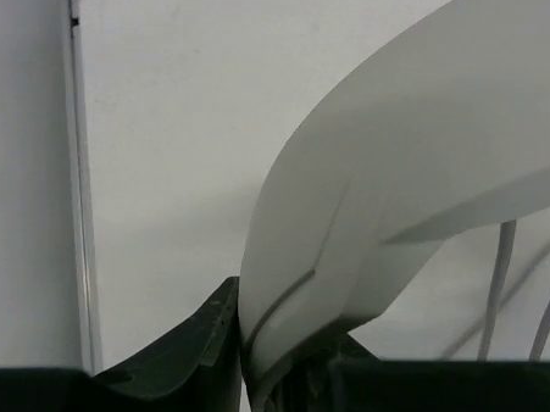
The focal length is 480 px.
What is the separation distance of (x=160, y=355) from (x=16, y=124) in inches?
20.00

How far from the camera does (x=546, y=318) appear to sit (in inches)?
12.58

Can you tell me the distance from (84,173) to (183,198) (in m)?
0.113

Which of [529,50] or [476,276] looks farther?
[476,276]

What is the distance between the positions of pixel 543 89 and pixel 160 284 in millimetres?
384

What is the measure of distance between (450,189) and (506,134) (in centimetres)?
1.1

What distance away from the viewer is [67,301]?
533 millimetres

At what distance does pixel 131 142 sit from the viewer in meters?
0.435

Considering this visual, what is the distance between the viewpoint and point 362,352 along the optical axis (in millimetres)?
85

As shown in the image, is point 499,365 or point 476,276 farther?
point 476,276

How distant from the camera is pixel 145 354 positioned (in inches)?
3.41

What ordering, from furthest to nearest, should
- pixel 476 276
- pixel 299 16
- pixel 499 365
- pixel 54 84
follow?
pixel 54 84, pixel 299 16, pixel 476 276, pixel 499 365

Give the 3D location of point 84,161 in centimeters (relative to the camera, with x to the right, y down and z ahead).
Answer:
(-18.0, -4.2, 45.6)

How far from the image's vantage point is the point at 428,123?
7.6cm

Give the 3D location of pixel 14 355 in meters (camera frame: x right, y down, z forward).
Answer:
(-0.259, 0.148, 0.464)

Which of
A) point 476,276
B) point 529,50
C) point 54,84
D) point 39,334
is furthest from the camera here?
point 54,84

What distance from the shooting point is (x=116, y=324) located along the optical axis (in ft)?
1.400

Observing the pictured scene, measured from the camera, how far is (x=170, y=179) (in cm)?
41.9

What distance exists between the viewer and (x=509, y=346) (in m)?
0.326

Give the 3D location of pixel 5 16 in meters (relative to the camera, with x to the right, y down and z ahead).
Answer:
(-0.286, -0.201, 0.519)

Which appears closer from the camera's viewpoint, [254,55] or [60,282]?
[254,55]

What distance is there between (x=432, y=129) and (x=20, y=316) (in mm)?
506

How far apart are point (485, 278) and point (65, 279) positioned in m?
0.435
